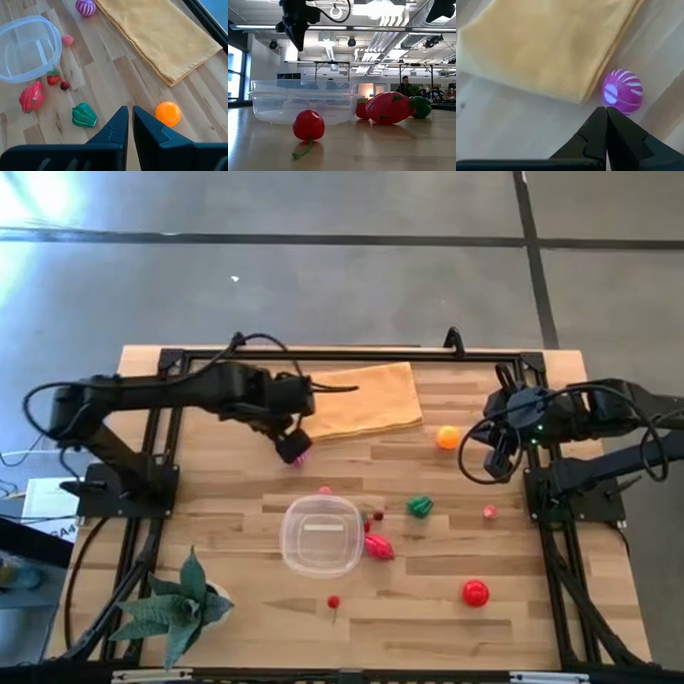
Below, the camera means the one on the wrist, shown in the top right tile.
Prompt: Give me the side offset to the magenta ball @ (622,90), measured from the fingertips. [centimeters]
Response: For the magenta ball @ (622,90): 2.7 centimeters right.

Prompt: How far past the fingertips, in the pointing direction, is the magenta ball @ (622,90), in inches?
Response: Approximately 5.1 inches.

